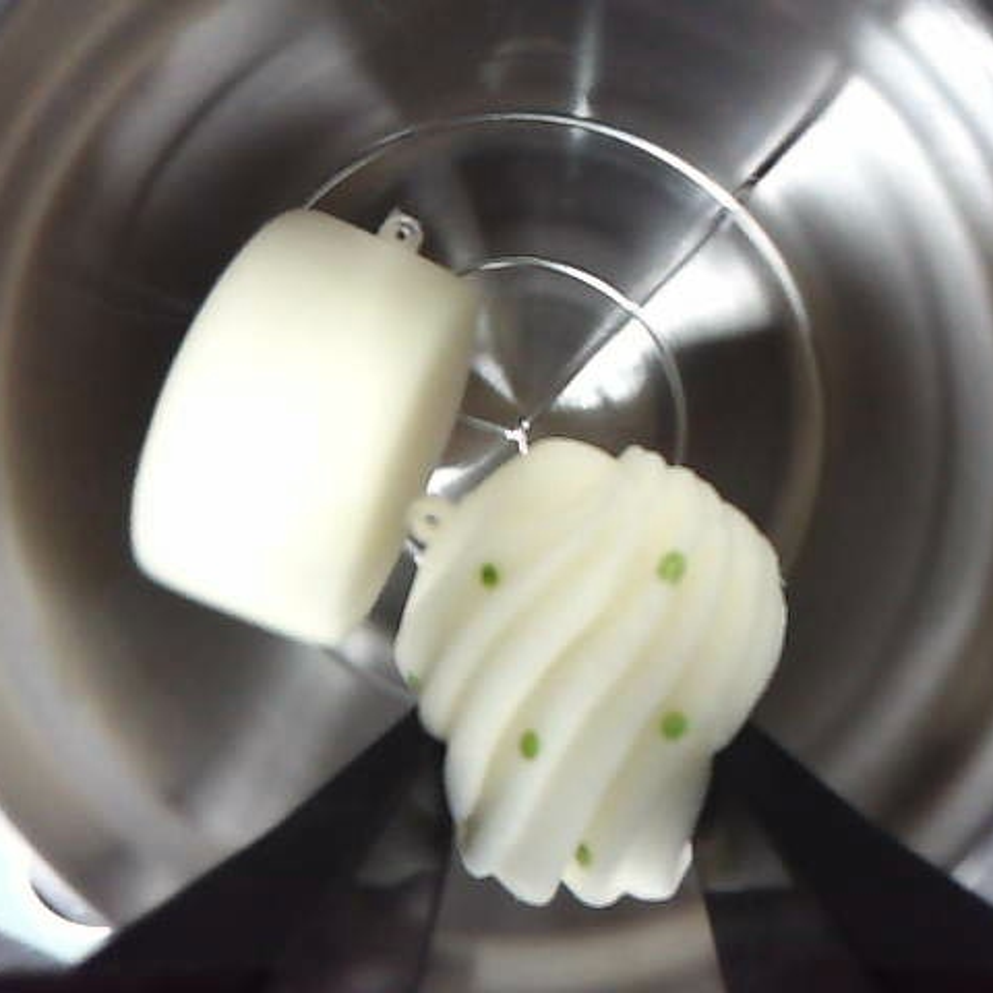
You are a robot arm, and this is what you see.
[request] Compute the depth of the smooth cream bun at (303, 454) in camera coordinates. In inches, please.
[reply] ~4.7 in
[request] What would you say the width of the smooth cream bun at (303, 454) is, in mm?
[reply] ~36 mm
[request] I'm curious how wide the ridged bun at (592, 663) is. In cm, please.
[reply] ~3.9 cm
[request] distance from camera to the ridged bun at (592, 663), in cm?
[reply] ~9.4 cm
